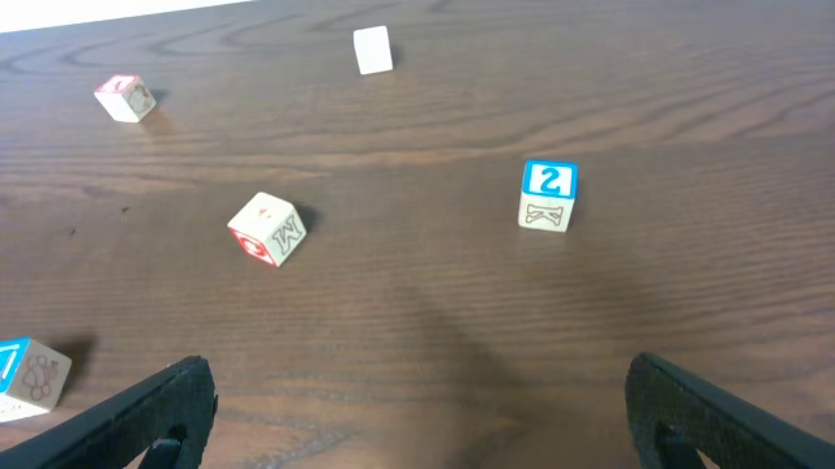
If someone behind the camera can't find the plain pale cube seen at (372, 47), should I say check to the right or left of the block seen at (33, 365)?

right

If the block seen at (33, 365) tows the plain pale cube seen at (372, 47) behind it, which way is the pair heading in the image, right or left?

left

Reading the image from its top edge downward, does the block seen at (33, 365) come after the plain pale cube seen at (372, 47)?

yes

